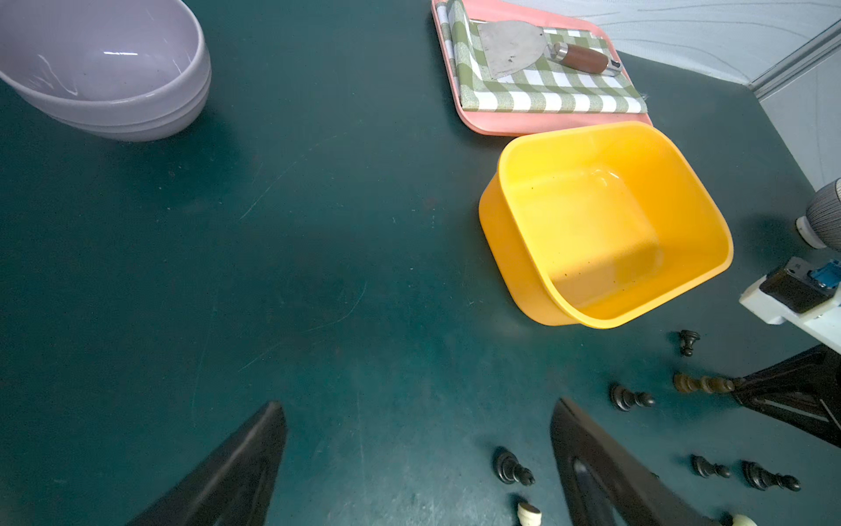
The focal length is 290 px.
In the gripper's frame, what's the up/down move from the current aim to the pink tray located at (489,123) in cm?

Approximately 6.3 centimetres up.

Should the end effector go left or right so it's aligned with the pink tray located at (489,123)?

Pretty sure it's right.

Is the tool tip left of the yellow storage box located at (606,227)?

Yes

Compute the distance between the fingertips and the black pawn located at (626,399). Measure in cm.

25.7 centimetres in a straight line.

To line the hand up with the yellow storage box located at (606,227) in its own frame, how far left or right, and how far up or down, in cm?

Move the gripper 21.5 centimetres right and 3.5 centimetres down.

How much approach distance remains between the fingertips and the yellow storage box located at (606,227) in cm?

About 25.0 centimetres.

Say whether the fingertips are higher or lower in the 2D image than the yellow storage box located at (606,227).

The fingertips are lower in the 2D image.

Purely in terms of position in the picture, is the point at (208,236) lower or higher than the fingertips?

The point at (208,236) is higher in the picture.

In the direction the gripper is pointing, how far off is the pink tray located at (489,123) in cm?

Approximately 29.8 centimetres.

